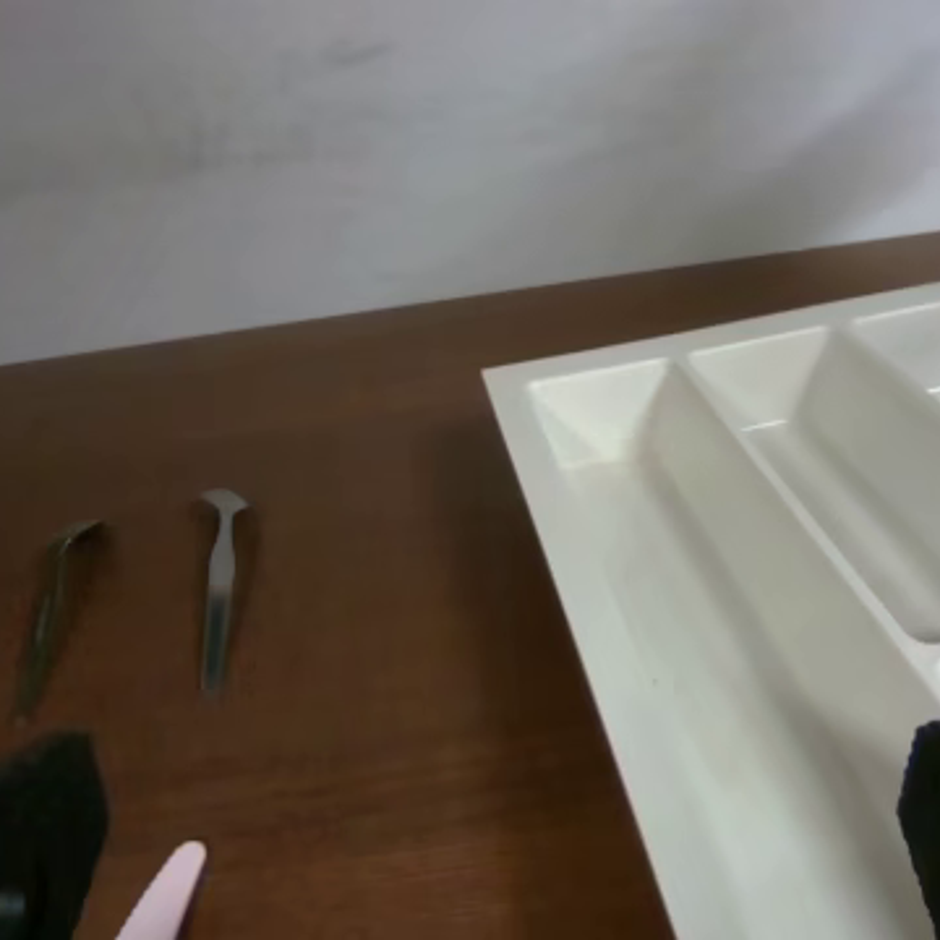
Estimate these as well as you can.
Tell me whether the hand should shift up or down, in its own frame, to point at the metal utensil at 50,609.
down

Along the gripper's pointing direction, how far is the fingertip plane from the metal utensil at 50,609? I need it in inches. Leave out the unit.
9.4

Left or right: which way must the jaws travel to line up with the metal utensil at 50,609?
left

